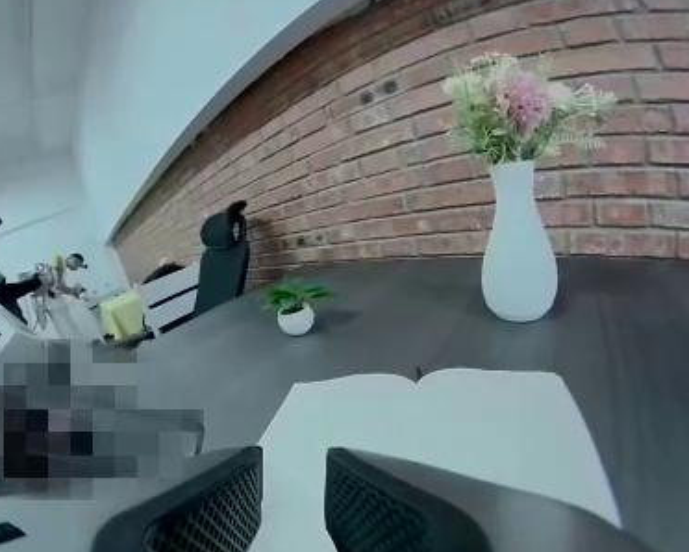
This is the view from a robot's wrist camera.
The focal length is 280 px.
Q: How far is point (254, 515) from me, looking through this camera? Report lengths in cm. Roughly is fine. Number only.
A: 8
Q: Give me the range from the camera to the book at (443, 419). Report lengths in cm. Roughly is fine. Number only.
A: 23
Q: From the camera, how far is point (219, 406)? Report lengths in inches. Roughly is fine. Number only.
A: 12
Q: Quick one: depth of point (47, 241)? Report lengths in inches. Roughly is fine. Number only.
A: 108
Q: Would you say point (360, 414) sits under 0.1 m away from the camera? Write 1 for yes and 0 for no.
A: 0
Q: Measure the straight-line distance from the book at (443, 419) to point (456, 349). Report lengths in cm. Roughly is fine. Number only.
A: 13
